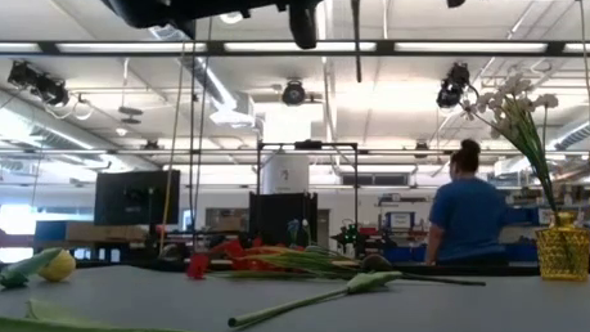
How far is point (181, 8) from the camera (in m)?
0.45
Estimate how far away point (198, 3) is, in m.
0.45
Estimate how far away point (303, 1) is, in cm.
46.8
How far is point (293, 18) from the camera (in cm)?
49.9
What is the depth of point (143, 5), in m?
0.44
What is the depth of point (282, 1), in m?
0.46
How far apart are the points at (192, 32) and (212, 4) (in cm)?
4.0
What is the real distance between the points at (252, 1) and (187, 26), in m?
0.08
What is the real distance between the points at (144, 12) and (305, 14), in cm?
18.0
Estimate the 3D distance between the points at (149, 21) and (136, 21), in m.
0.01
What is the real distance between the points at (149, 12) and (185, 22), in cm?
4.1
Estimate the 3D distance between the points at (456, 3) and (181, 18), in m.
0.32
